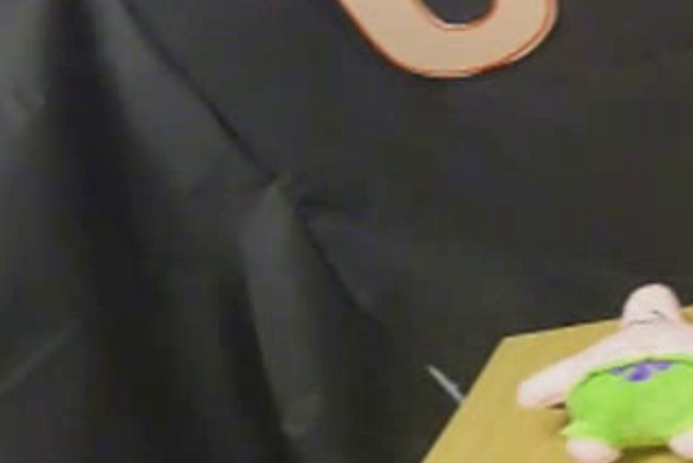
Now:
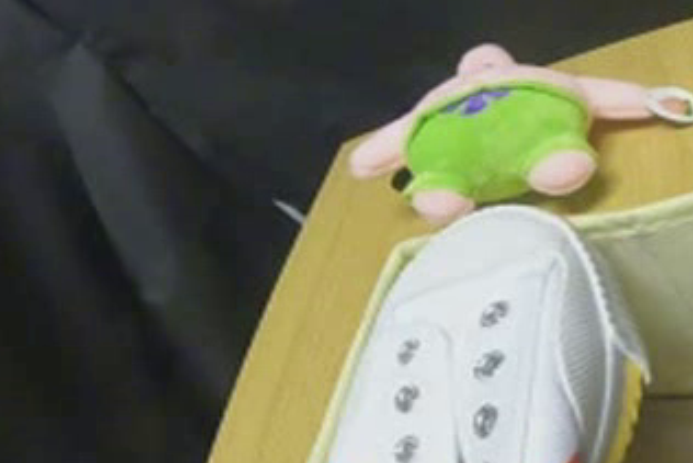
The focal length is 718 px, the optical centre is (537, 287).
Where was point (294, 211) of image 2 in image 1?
[448, 384]
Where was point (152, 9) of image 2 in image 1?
[348, 166]
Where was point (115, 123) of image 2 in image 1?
[293, 262]
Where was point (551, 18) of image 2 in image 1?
out of view
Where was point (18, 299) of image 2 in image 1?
[169, 405]
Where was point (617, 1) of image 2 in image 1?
out of view
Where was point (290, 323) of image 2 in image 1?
out of view
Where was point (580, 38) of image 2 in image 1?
out of view
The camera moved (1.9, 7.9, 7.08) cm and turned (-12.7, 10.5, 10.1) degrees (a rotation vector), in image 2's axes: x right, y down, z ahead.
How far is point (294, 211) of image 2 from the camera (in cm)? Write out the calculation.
Match in image 1: (448, 384)
Lens distortion: too large to triangulate
Depth by eye ≈ 105.8 cm
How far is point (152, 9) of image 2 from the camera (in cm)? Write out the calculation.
Match in image 1: (348, 166)
Lens distortion: too large to triangulate
Depth by eye ≈ 75.1 cm
